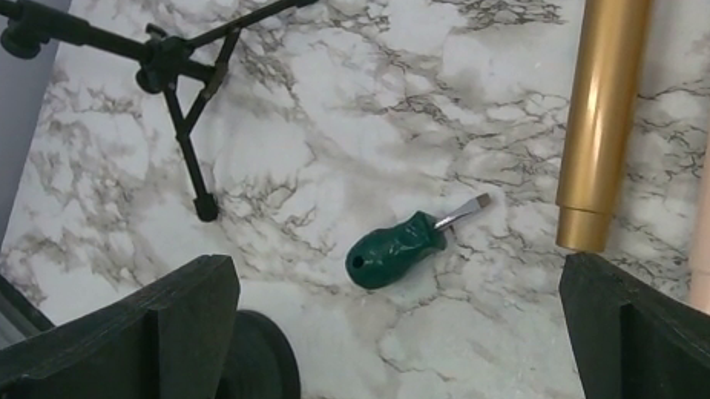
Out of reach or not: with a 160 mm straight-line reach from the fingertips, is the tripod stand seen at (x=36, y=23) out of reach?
yes
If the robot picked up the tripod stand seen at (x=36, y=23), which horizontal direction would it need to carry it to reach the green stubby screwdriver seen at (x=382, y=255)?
right
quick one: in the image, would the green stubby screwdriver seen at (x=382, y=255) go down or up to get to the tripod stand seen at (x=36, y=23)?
up
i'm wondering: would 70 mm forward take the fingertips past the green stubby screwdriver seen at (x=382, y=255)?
no
